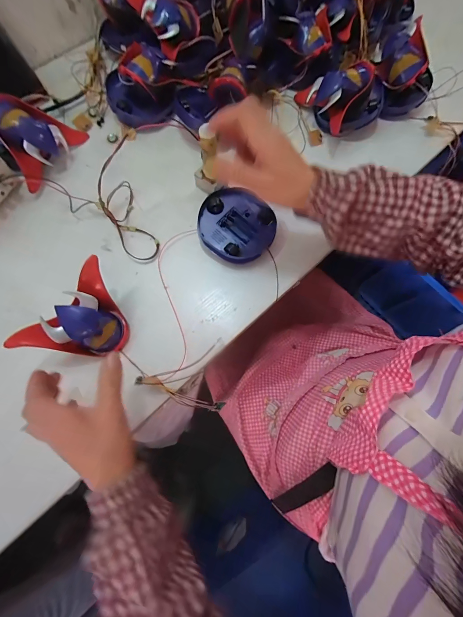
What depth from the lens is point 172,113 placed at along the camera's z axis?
419mm

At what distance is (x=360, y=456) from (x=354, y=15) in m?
0.655

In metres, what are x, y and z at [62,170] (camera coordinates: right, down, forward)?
(-0.270, -0.220, 0.431)

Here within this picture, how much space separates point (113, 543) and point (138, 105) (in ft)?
1.854

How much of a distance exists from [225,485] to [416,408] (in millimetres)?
913

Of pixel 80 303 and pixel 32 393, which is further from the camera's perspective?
pixel 80 303

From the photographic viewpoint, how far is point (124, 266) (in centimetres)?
38.8

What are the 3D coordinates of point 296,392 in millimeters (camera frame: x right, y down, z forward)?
(110, 142, 442)

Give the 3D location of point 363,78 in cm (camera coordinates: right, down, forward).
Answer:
(20.0, -34.9, 40.1)

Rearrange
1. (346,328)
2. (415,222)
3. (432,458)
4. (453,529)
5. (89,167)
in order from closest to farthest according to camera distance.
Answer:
(453,529)
(432,458)
(415,222)
(89,167)
(346,328)

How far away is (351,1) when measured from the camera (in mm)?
436

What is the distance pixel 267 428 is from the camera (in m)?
0.451

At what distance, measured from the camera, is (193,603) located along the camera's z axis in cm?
21.1

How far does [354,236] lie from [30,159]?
45.8 centimetres

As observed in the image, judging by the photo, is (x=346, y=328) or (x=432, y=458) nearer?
(x=432, y=458)

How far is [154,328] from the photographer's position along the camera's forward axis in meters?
0.392

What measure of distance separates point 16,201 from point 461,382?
0.602 m

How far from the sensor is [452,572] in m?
0.133

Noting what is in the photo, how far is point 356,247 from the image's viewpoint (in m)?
0.323

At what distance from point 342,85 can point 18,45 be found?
0.541 m

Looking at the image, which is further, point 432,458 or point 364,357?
point 364,357

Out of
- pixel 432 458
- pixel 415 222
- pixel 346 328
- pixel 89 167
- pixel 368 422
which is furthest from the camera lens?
pixel 346 328

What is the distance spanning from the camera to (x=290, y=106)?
46.4 cm
